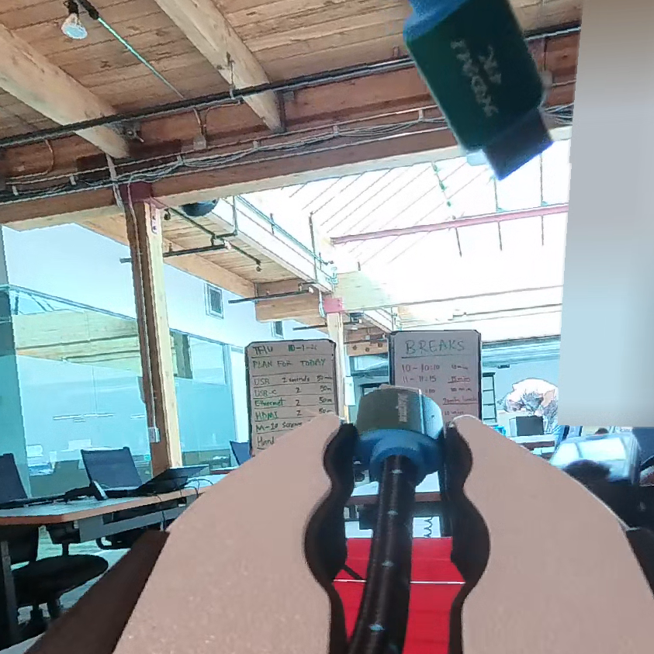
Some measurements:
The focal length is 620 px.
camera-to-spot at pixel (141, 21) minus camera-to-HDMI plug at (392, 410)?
421.2 cm farther.
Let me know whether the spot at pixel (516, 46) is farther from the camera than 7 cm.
Yes.
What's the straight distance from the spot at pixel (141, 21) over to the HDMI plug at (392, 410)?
Best guess: 464.5 cm.
